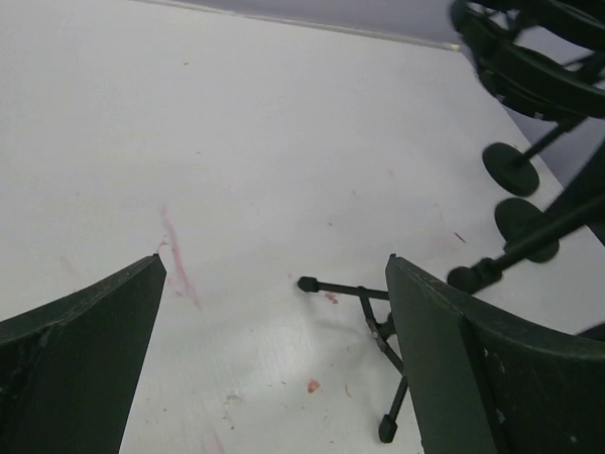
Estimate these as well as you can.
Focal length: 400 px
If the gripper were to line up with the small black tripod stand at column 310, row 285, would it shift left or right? In the photo, the small black tripod stand at column 310, row 285 is found to the right of the gripper.
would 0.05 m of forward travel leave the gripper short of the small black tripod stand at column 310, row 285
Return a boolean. true
